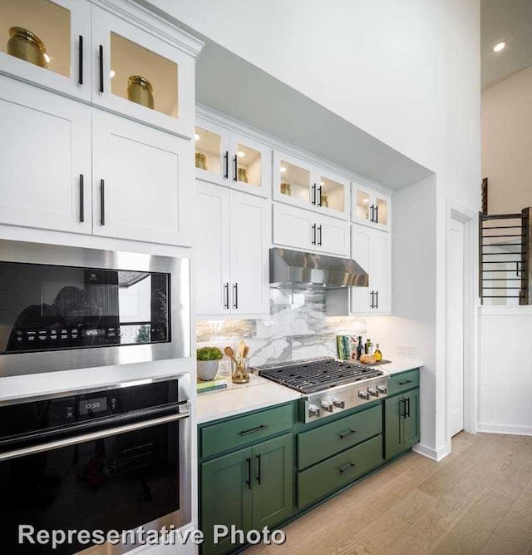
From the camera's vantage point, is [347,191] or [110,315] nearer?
[110,315]

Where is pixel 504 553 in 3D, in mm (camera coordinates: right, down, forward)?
(1435, 1658, 1879)

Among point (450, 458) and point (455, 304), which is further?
point (455, 304)

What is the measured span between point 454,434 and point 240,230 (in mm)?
3367

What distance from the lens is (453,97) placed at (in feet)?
10.7

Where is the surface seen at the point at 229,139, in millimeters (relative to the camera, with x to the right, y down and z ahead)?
(-256, -956, 2168)

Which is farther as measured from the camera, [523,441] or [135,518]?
[523,441]

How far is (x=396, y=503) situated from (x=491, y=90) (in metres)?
6.26

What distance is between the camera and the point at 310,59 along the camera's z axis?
1953 mm

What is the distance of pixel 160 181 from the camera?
1429 millimetres

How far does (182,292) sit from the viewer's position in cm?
147

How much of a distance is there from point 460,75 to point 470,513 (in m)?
4.07

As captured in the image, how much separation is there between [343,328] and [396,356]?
61cm

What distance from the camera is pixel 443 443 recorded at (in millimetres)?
3025

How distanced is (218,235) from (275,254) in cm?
47

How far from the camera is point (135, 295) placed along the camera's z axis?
1.36 metres

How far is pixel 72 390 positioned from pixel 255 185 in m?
1.69

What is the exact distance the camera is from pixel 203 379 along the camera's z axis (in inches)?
85.0

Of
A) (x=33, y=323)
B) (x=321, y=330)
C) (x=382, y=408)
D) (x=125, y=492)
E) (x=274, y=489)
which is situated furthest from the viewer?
(x=321, y=330)

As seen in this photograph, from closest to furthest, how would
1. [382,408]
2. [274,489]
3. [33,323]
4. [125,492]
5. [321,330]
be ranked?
[33,323], [125,492], [274,489], [382,408], [321,330]

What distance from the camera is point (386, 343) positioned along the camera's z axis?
11.1ft

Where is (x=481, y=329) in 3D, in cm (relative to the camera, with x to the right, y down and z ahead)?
(253, 62, 367)

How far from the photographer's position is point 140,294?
1.37m
